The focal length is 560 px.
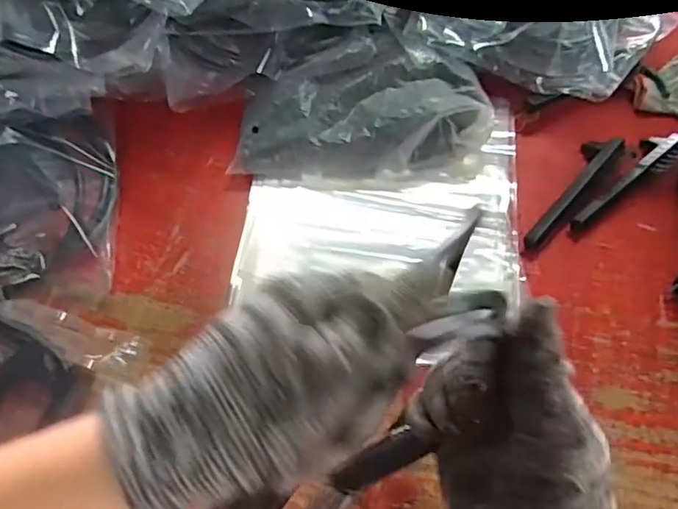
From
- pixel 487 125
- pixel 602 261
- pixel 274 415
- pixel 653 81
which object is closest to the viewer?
pixel 274 415

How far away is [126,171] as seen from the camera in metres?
0.595

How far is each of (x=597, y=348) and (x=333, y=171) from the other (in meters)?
0.316

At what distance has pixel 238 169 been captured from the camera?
60.5 cm

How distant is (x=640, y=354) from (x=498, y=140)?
0.924 ft

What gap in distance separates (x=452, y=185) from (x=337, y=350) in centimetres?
48.3

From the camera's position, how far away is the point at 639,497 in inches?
17.32

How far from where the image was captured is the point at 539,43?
641mm

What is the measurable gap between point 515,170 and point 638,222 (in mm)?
137

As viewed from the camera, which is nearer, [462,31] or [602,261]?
[602,261]

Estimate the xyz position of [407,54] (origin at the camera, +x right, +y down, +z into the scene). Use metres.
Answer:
(0.078, -0.228, 0.636)

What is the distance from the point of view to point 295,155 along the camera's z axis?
0.595m

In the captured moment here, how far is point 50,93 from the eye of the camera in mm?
594

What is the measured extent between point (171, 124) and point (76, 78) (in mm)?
112

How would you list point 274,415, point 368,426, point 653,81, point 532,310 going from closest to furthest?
point 274,415 < point 368,426 < point 532,310 < point 653,81

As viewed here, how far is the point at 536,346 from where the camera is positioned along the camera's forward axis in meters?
0.223

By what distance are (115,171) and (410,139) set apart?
31.5cm

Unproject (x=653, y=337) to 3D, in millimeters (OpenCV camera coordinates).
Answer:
(292, 77, 518)

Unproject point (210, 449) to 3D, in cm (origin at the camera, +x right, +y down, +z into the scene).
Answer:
(-3.8, 5.7, 16.5)

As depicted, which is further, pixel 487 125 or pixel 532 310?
pixel 487 125

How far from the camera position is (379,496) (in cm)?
43.6

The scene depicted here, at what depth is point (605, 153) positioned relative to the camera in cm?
60.9
